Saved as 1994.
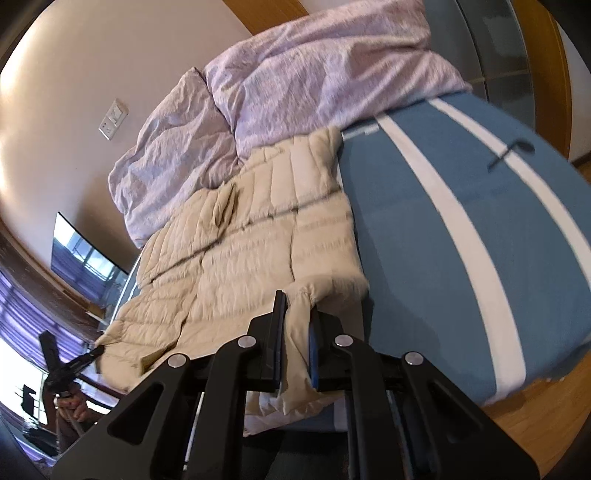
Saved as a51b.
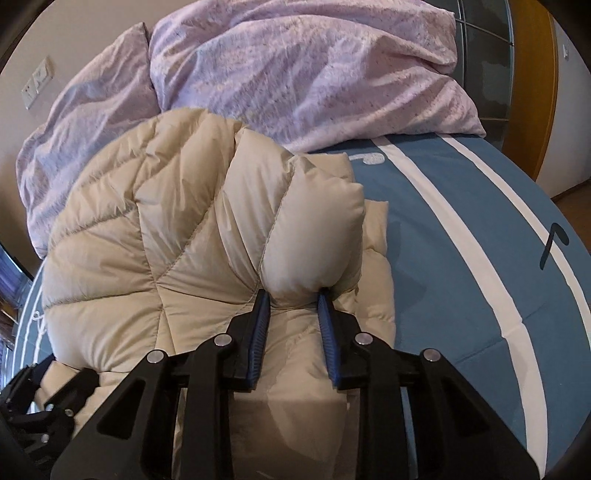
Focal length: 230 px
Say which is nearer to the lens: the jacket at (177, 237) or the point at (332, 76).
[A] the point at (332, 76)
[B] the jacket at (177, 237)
B
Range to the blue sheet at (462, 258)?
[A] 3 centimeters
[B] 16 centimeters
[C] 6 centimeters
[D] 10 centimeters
B
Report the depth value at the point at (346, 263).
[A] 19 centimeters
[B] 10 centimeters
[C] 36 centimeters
B
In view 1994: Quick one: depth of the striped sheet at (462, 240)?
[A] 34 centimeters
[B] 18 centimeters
B
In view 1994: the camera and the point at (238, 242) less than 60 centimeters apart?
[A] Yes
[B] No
A
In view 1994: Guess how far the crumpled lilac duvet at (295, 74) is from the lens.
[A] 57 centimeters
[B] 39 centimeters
B
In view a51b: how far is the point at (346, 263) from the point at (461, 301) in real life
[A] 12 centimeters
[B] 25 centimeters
A
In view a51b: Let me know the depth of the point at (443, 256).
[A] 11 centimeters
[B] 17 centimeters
B
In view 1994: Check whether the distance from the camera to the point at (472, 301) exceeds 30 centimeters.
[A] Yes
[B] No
B
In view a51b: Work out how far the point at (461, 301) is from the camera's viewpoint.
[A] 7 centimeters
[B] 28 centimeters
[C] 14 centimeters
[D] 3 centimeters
C
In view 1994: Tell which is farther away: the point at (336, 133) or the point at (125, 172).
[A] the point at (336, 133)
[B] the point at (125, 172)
B
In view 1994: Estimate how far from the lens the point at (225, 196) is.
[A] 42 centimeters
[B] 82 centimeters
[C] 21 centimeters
A
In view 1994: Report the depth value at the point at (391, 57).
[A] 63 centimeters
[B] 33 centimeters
B
